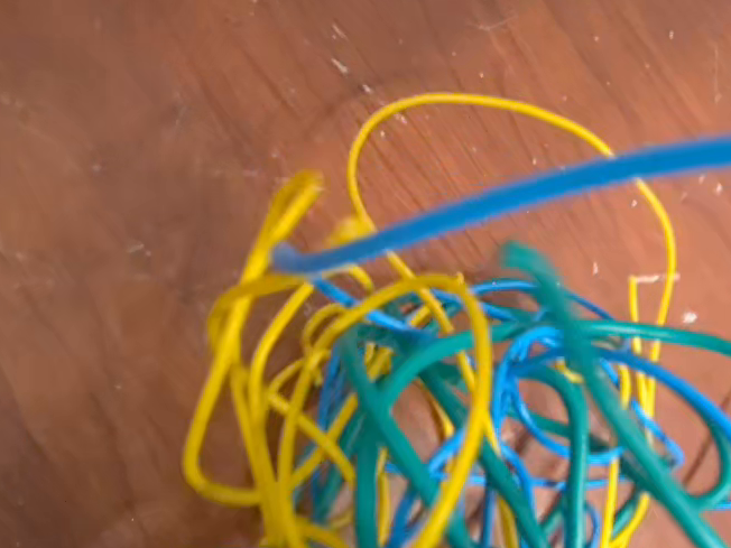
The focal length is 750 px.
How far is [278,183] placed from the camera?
168 millimetres

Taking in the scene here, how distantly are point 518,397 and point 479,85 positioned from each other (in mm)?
76

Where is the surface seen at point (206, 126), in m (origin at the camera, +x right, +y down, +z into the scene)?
(-0.032, -0.030, 0.164)

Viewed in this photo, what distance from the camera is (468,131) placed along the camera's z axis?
0.192 metres

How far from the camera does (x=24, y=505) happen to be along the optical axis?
0.458 ft

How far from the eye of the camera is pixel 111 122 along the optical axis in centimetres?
15.7

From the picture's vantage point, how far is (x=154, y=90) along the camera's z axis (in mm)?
161

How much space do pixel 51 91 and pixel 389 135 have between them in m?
0.072

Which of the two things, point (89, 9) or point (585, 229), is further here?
point (585, 229)

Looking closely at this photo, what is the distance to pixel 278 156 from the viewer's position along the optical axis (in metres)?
0.170

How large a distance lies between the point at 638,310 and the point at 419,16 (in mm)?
96

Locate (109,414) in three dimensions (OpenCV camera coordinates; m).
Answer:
(-0.044, 0.022, 0.147)

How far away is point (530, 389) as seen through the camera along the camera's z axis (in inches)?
7.21

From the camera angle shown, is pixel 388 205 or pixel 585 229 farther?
pixel 585 229

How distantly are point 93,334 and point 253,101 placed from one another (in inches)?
2.21

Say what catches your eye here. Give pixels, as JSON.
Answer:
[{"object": "blue cable", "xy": [687, 159]}]

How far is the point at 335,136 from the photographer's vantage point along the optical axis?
176 millimetres
